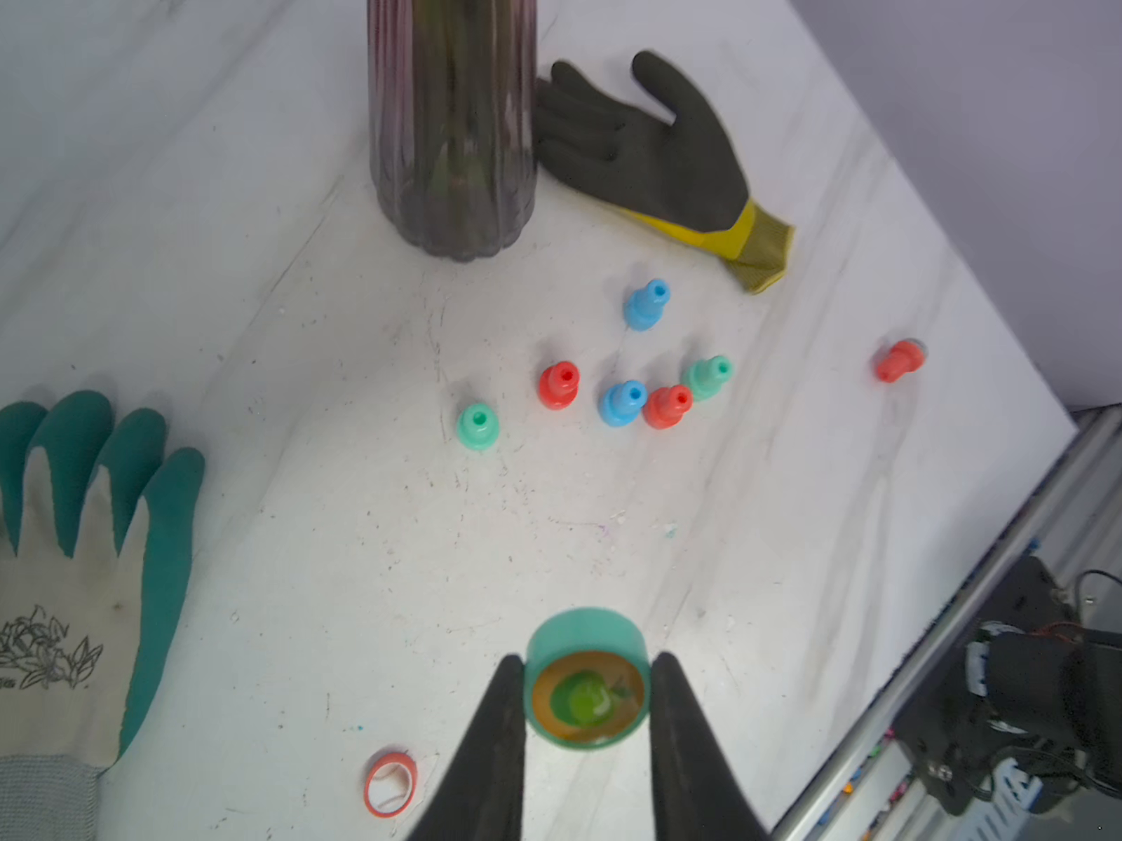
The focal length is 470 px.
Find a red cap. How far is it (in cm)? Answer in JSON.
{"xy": [670, 401], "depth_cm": 31.0}
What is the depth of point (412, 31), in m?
0.195
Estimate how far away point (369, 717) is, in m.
0.261
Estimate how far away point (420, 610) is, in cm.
27.8
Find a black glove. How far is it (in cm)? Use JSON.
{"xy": [666, 170], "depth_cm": 36.7}
